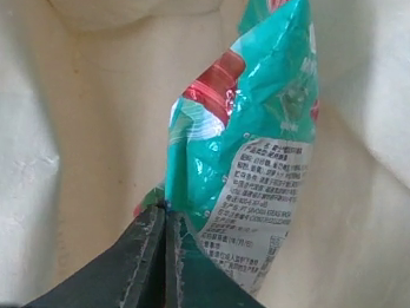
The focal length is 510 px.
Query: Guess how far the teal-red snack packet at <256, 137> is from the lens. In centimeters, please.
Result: 14.7 cm
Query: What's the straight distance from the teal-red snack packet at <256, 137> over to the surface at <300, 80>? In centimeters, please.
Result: 2.1 cm
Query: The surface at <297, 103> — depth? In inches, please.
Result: 5.9 in
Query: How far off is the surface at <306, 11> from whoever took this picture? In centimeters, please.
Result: 14.3 cm
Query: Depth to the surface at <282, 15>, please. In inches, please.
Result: 5.5 in
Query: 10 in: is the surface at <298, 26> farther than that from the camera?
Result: Nope
